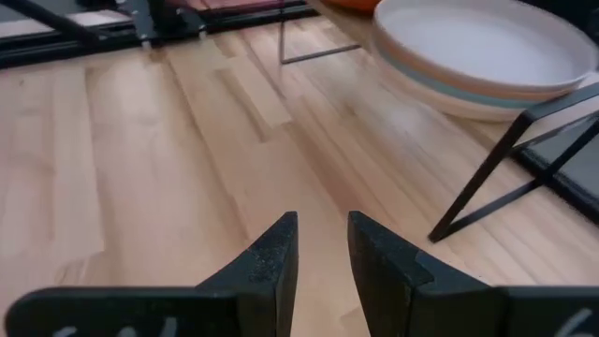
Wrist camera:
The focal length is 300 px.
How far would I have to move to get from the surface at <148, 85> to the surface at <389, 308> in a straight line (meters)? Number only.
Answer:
0.531
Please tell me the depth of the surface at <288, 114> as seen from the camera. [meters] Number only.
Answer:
0.467
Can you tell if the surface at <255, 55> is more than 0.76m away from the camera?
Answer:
no
